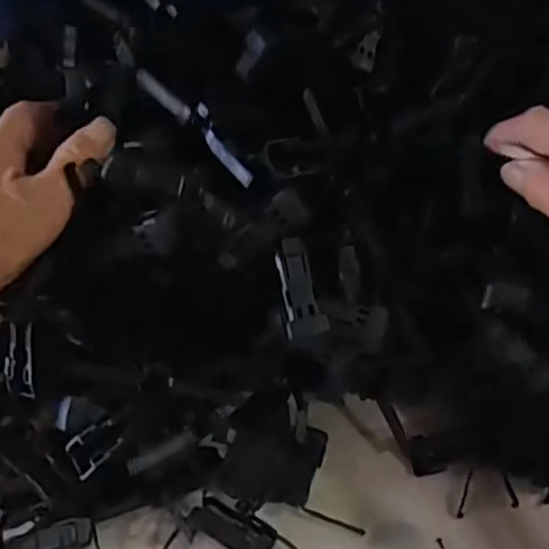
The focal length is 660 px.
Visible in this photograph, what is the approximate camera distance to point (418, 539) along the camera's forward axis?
14.12 inches

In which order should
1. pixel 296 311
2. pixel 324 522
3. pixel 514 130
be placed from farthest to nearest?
pixel 324 522
pixel 514 130
pixel 296 311

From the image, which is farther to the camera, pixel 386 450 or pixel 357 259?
pixel 386 450

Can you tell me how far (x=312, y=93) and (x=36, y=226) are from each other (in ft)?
0.516

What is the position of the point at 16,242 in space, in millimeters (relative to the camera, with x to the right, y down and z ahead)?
(-113, -14, 292)

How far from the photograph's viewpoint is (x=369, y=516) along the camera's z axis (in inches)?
14.41

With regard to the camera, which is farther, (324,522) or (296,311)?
(324,522)

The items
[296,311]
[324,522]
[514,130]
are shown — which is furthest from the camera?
[324,522]

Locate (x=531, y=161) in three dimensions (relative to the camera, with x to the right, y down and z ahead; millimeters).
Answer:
(129, -57, 326)

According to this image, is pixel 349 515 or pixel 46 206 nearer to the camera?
pixel 46 206

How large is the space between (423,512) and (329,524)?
0.176 ft

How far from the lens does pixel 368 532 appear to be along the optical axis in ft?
1.185

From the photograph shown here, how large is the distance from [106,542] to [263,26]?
0.300 m

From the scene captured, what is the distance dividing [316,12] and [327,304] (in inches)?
6.80

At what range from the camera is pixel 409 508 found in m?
0.368

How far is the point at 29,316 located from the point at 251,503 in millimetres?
153

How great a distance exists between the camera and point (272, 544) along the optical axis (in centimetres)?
34.6

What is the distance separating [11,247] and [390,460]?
0.240m

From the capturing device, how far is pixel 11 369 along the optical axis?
0.347 meters

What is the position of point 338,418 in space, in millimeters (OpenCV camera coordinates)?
(40, 89, 401)

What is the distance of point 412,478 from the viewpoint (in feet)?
1.239

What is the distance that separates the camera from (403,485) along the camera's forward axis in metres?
0.376

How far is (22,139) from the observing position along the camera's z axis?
1.108ft
